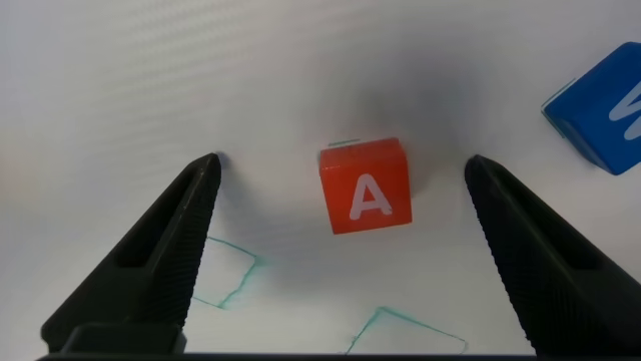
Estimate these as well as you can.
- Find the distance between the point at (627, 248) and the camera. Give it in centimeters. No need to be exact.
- 14 centimeters.
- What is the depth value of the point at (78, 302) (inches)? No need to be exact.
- 3 inches.
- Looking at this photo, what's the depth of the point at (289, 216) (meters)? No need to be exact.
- 0.13 meters.
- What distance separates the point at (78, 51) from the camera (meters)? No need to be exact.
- 0.11 meters.
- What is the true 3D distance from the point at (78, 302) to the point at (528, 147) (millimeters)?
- 143 millimeters.
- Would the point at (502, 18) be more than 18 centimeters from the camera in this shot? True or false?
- False.
